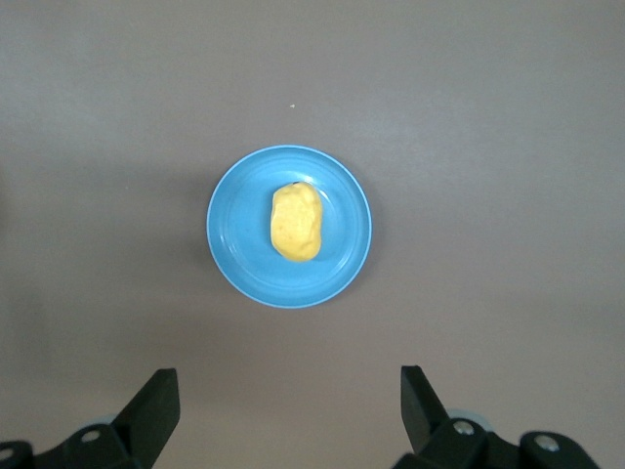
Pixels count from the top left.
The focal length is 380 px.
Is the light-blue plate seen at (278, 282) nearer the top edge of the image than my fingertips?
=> Yes
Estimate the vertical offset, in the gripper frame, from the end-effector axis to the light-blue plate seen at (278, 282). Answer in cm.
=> 3.5 cm down
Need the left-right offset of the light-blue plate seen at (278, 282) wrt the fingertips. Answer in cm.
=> 3.2 cm left
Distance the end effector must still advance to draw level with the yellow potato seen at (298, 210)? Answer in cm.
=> About 26.3 cm
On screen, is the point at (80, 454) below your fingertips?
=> Yes
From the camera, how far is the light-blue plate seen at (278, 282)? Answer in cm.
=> About 47.7 cm
